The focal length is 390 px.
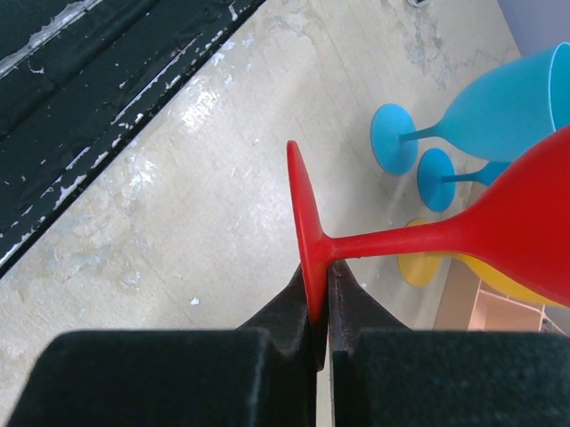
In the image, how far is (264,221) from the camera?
0.306 meters

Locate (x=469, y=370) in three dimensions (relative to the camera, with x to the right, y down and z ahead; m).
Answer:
(0.015, 0.013, 0.030)

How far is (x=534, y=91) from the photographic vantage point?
9.62 inches

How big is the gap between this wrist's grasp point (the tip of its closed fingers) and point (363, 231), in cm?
22.7

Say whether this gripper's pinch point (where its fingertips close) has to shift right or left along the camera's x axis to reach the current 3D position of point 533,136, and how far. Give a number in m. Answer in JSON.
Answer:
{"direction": "right", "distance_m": 0.158}

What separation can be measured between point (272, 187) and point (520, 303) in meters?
0.327

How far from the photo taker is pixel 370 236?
0.128m

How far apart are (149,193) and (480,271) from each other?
0.287 m

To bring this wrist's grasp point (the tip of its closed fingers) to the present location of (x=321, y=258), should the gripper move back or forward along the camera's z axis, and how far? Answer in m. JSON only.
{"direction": "back", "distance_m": 0.030}

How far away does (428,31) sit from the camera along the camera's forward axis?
438mm

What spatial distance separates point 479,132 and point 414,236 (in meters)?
0.206

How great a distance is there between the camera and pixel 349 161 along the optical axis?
1.181ft

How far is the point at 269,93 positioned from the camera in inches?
12.30

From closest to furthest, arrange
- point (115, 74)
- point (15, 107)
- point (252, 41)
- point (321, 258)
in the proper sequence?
1. point (321, 258)
2. point (15, 107)
3. point (115, 74)
4. point (252, 41)

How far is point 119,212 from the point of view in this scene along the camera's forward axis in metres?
0.249

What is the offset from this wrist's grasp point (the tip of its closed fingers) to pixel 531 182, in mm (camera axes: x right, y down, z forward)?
(61, -27, -37)

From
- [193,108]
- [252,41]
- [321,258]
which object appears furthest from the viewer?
[252,41]

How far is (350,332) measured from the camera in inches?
2.91

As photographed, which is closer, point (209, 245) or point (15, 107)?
point (15, 107)

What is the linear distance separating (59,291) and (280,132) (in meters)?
0.187

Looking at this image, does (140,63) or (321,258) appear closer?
(321,258)

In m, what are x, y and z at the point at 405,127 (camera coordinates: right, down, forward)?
(0.129, -0.092, 0.403)

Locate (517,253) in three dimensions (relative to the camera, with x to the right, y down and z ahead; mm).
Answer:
(73, 12, 114)

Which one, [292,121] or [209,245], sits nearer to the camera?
[209,245]

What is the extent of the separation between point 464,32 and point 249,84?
34.4 centimetres

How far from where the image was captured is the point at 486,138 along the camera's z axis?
282mm

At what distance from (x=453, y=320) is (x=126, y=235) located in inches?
13.49
